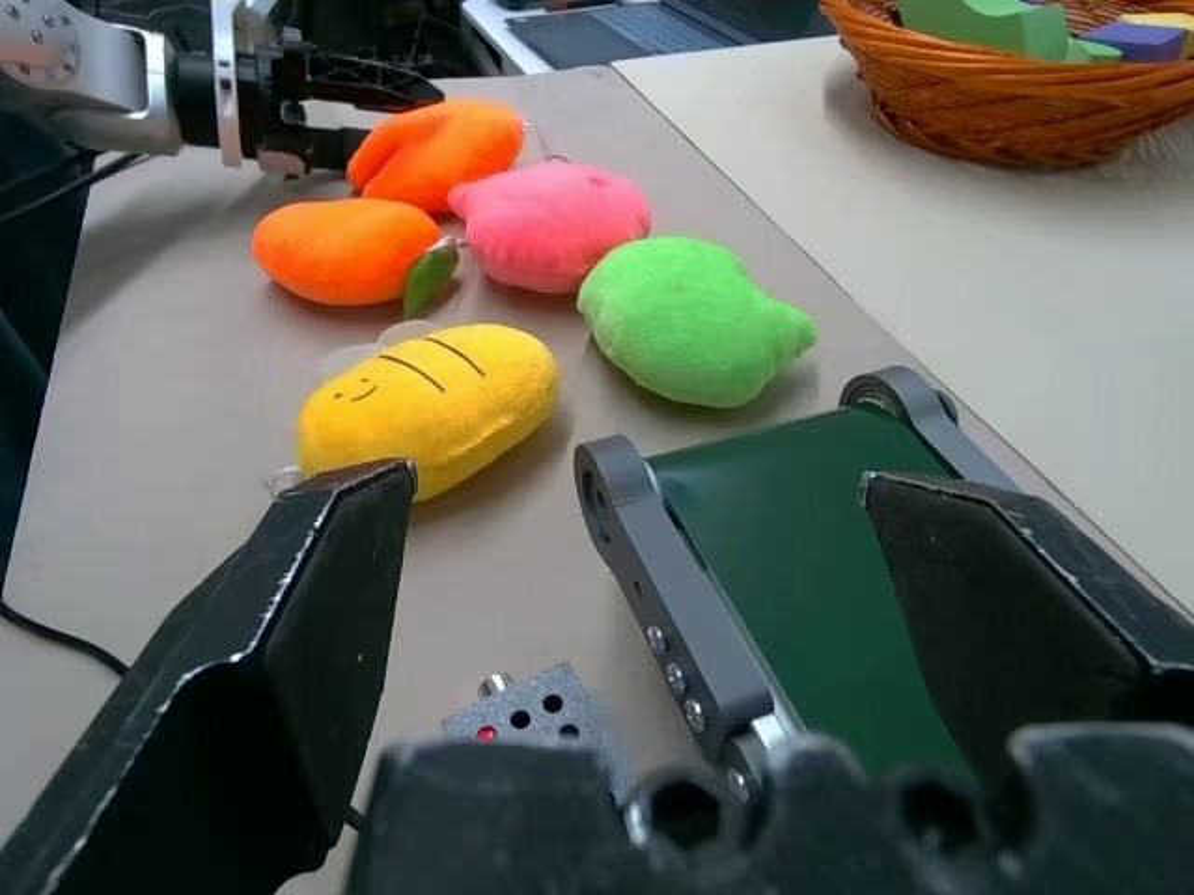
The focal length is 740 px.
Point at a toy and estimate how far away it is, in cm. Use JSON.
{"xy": [674, 308], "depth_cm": 30.7}
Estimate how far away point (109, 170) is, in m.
0.461
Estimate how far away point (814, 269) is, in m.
0.412
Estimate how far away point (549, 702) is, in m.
0.213
